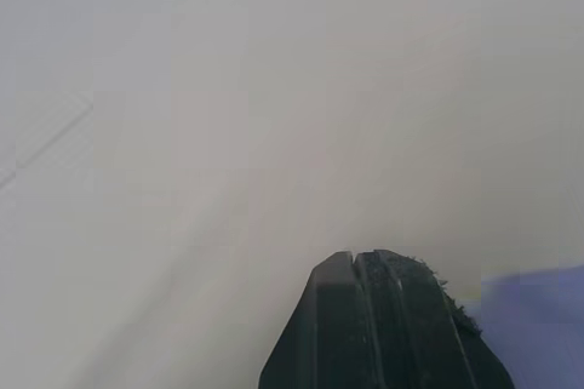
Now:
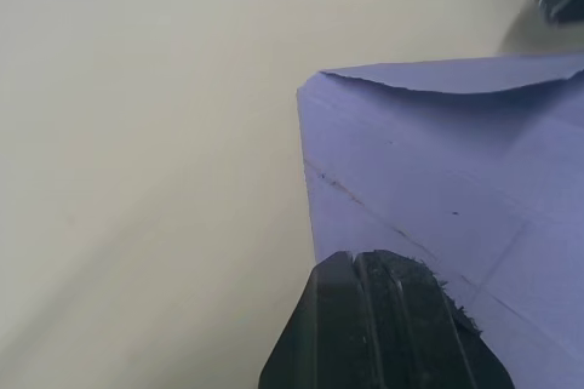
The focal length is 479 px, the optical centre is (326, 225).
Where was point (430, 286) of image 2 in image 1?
on the gripper
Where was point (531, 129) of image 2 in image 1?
out of view
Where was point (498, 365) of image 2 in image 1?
on the gripper
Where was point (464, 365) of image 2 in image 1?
on the gripper
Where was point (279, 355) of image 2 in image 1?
on the gripper
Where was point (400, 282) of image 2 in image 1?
on the gripper
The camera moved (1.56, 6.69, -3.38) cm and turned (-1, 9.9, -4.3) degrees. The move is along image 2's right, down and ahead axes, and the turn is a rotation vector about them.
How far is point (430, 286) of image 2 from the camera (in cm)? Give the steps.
Same point in image 1: it moves with the camera, so can't triangulate
Estimated depth ≈ 7.2 cm
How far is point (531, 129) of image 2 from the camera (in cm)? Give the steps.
Same point in image 1: out of view, so can't triangulate
Estimated depth ≈ 11.2 cm
